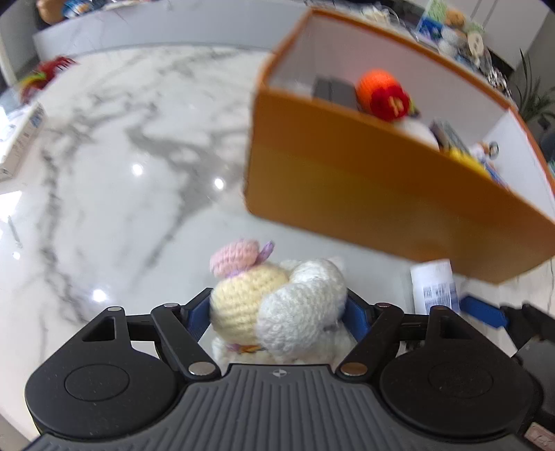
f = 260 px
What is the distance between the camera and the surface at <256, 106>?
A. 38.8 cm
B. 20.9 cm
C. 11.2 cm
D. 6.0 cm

C

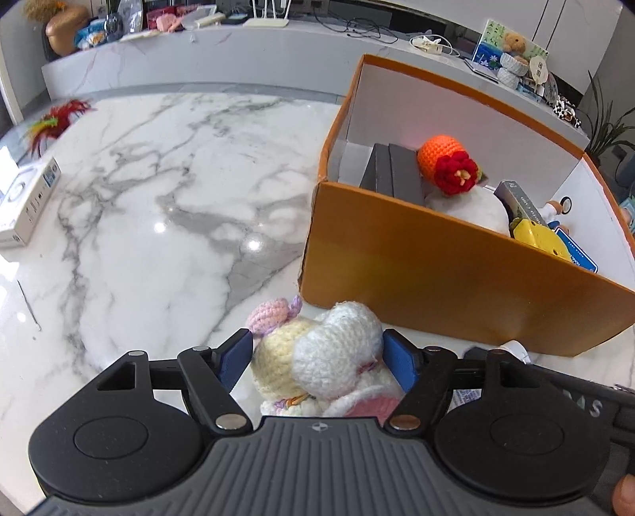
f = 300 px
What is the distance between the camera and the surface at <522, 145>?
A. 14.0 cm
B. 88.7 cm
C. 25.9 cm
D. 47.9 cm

C

